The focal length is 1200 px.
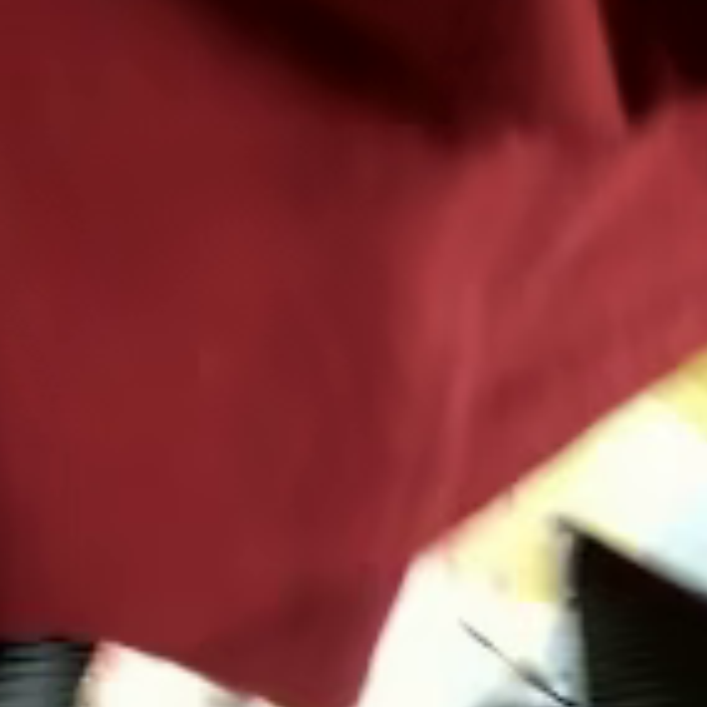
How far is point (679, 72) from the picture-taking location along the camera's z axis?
24.0cm

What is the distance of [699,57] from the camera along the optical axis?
24.1 centimetres

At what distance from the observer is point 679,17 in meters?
0.236

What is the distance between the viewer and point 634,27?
0.756 ft
